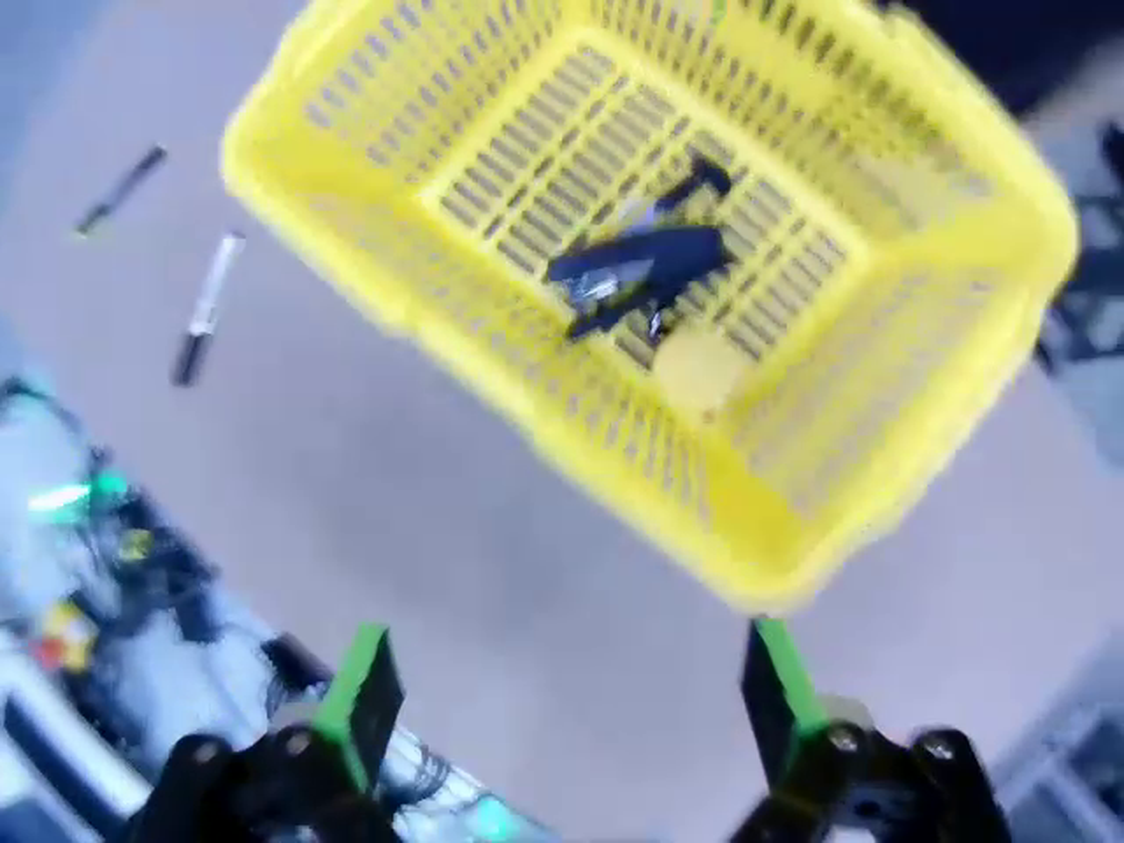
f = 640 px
(1) What is the Euclidean distance between the black stapler seen at (636, 267) and the round yellow tape measure seen at (698, 369)?
Solution: approx. 88 millimeters
